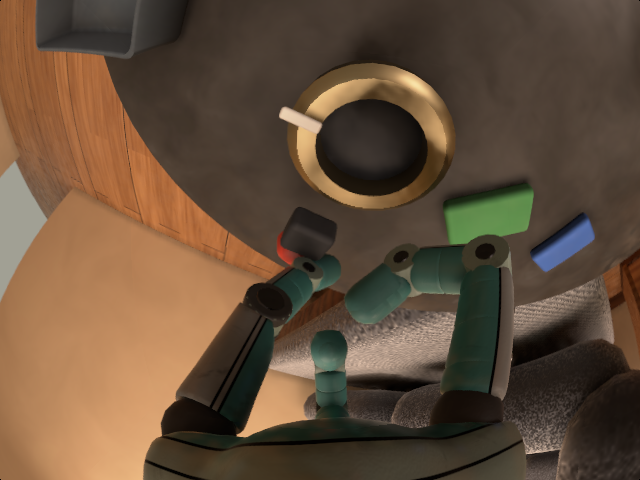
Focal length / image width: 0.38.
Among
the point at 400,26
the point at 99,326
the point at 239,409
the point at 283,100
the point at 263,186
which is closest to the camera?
the point at 239,409

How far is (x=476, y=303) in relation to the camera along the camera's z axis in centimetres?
5.4

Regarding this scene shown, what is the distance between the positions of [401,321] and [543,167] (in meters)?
0.281

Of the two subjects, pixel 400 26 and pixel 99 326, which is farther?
pixel 99 326

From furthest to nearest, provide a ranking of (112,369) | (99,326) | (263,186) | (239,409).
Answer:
(99,326) > (112,369) > (263,186) > (239,409)

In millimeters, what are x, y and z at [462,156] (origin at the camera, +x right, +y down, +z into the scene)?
(77, -45, 108)

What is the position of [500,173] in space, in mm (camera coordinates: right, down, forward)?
(105, -39, 108)

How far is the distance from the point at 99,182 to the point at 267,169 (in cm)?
136.8

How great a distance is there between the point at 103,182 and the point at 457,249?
1437mm

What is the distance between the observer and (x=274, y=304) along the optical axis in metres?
0.080

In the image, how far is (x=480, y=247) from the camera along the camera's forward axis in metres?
0.068

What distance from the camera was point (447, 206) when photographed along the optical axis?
5.00 inches

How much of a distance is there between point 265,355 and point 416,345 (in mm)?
397

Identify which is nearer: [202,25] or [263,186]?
[202,25]

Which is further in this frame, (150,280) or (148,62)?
(150,280)

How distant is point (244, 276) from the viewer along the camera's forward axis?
3.943 feet

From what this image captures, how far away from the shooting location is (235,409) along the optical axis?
0.146 ft

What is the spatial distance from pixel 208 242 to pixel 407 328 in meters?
1.019

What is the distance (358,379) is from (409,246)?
918 mm

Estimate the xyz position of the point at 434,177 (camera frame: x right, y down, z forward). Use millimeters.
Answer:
(38, -21, 72)

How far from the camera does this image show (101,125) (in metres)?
0.595

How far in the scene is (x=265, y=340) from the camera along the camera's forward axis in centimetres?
6.7

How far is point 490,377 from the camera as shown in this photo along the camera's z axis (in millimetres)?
38
